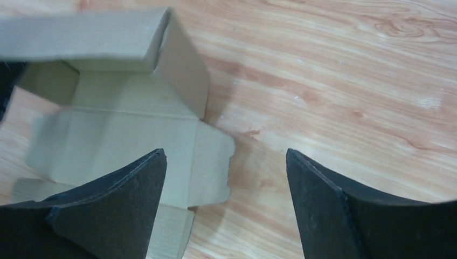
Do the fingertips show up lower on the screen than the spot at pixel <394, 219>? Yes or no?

no

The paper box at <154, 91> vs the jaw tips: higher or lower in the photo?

higher

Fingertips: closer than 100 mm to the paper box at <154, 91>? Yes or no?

no

